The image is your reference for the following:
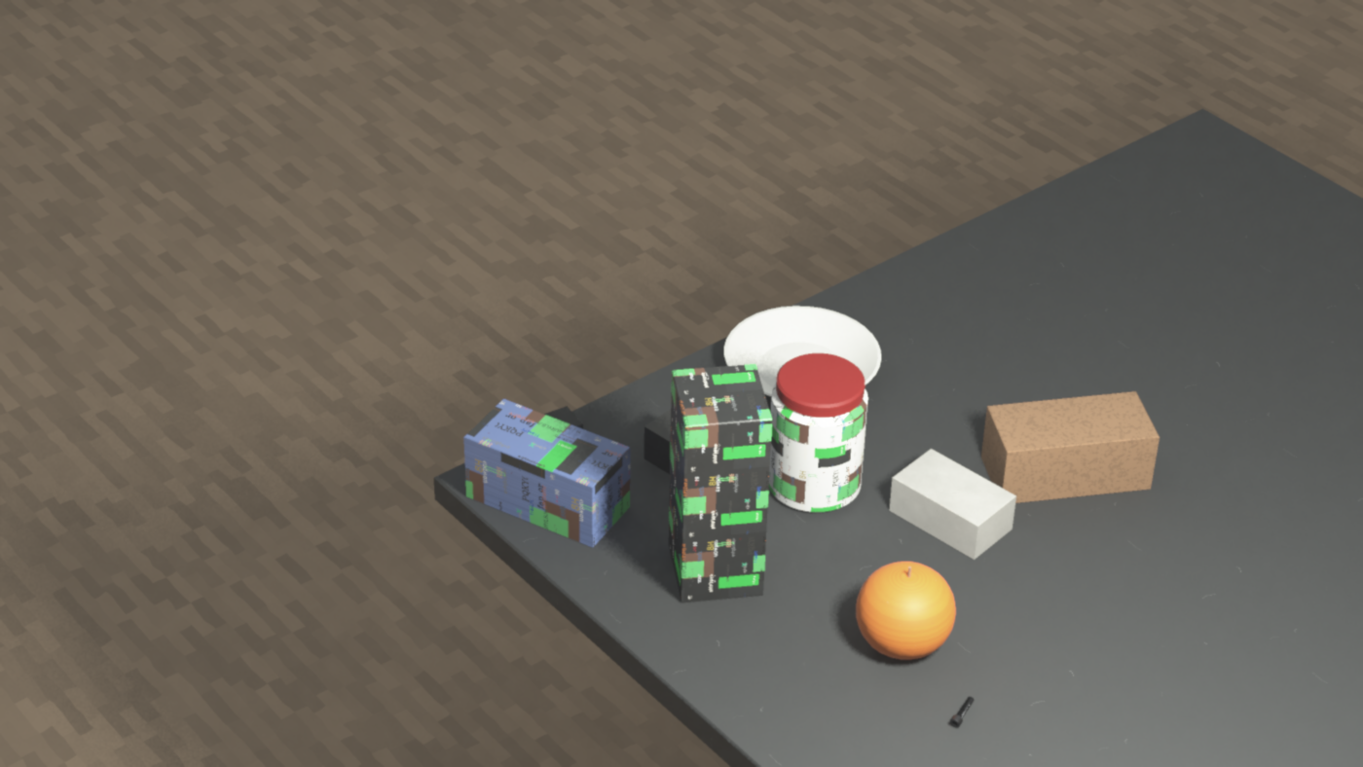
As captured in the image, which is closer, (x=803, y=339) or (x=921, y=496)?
(x=921, y=496)

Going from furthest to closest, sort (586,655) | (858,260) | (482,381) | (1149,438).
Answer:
(858,260)
(482,381)
(586,655)
(1149,438)

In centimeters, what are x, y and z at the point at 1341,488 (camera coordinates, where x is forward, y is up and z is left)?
(228.5, -9.4, -59.5)

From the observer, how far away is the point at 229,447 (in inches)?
133.88

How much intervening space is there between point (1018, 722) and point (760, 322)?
548 millimetres

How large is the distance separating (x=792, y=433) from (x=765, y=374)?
8.27 inches

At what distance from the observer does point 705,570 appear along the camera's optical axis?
213.2 cm

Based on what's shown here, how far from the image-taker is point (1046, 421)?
2255mm

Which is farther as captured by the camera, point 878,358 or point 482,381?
point 482,381

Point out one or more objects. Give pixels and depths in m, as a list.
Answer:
- bolt [962, 712]: 2.045 m
- box [547, 472]: 2.180 m

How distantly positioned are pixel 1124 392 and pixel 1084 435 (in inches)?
3.01

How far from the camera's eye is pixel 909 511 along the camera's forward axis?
223.0cm

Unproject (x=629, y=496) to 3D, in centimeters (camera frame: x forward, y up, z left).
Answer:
(223.8, -10.0, 4.6)

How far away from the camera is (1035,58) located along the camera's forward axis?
423.5cm

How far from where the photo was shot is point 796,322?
244.4cm

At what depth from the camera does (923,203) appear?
388.9 cm

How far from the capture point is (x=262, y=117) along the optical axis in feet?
13.290

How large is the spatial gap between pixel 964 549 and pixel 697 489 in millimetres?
272
